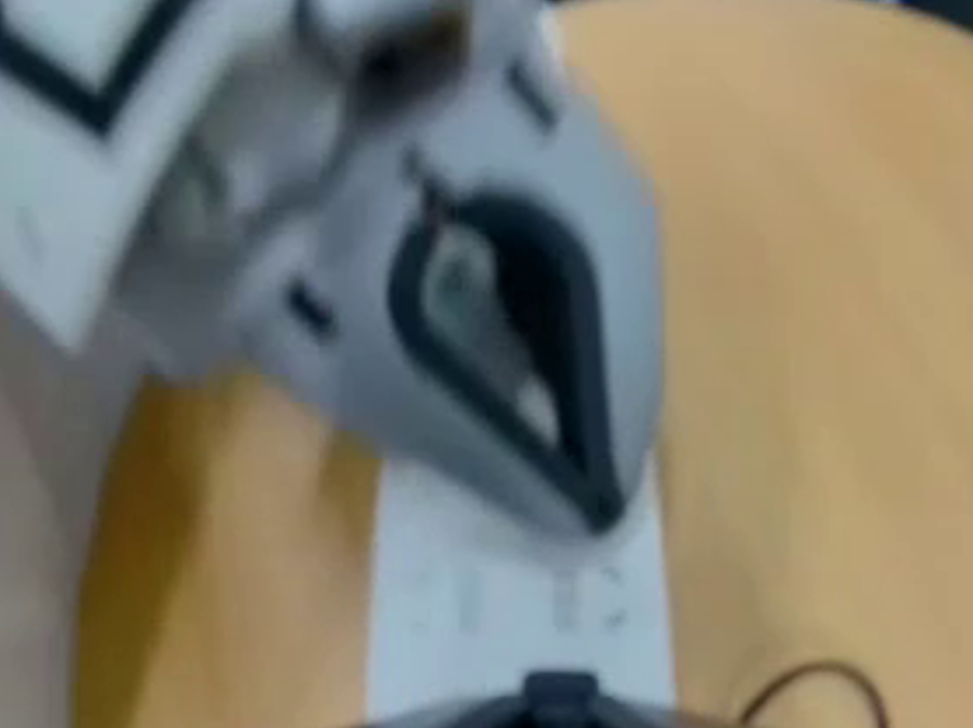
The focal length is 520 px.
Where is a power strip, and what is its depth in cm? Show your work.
Pixel: (526, 610)
Endpoints: (373, 592), (663, 577)
Size in the image = √((663 - 373)² + (592 - 577)²) = 290 px
Physical size ≈ 9.4 cm
Distance = focal length × physical size / size in the image = 520 × 9.4 / 290 = 16.9 cm
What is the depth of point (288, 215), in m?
0.11
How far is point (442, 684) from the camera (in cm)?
15.0
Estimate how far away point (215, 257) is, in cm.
10.4
